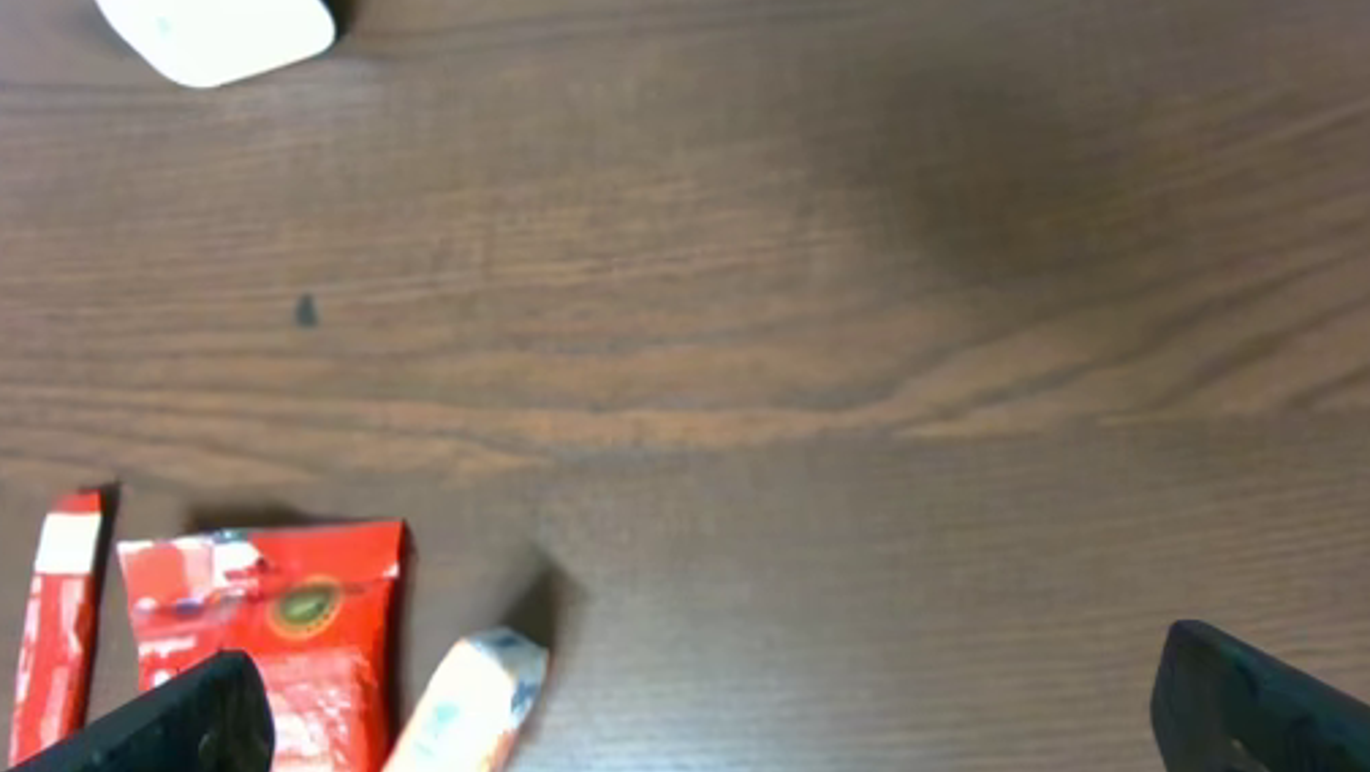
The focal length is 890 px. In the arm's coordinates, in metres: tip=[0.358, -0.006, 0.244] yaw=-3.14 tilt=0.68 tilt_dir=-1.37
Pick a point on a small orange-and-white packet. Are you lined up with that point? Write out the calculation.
Small orange-and-white packet: pixel (460, 735)
Going straight down, the gripper lands at: (797, 639)
Offset right in the image: about -0.112 m
Offset up in the image: about -0.032 m
Image right, in the arm's axes = (cos(yaw), sin(yaw)) = (cos(-3.14), sin(-3.14)) = (-1.000, -0.002)
Image up, in the arm's axes = (-sin(yaw), cos(yaw)) = (0.002, -1.000)
Move = offset right * image right + offset up * image up = -0.112 * (-1.000, -0.002) + (-0.032) * (0.002, -1.000) = (0.112, 0.032) m
Goal = tip + move = (0.358, -0.006) + (0.112, 0.032) = (0.470, 0.026) m
Length of the move = sqrt(0.112^2 + 0.032^2) = 0.116 m
Lined up (within 0.02 m)? 0.116 >= 0.02, so no
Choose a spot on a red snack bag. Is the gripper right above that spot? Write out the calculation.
Red snack bag: pixel (267, 591)
Going straight down, the gripper lands at: (797, 639)
Offset right in the image: about -0.210 m
Offset up in the image: about 0.016 m
Image right, in the arm's axes = (cos(yaw), sin(yaw)) = (cos(-3.14), sin(-3.14)) = (-1.000, -0.002)
Image up, in the arm's axes = (-sin(yaw), cos(yaw)) = (0.002, -1.000)
Move = offset right * image right + offset up * image up = -0.210 * (-1.000, -0.002) + 0.016 * (0.002, -1.000) = (0.210, -0.016) m
Goal = tip + move = (0.358, -0.006) + (0.210, -0.016) = (0.568, -0.022) m
Length of the move = sqrt(0.210^2 + (-0.016)^2) = 0.211 m
Lined up (within 0.02 m)? 0.211 >= 0.02, so no
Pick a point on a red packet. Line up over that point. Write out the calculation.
Red packet: pixel (55, 659)
Going straight down, the gripper lands at: (797, 639)
Offset right in the image: about -0.317 m
Offset up in the image: about -0.012 m
Image right, in the arm's axes = (cos(yaw), sin(yaw)) = (cos(-3.14), sin(-3.14)) = (-1.000, -0.002)
Image up, in the arm's axes = (-sin(yaw), cos(yaw)) = (0.002, -1.000)
Move = offset right * image right + offset up * image up = -0.317 * (-1.000, -0.002) + (-0.012) * (0.002, -1.000) = (0.317, 0.013) m
Goal = tip + move = (0.358, -0.006) + (0.317, 0.013) = (0.675, 0.007) m
Length of the move = sqrt(0.317^2 + 0.013^2) = 0.317 m
Lined up already (within 0.02 m)? 0.317 >= 0.02, so no
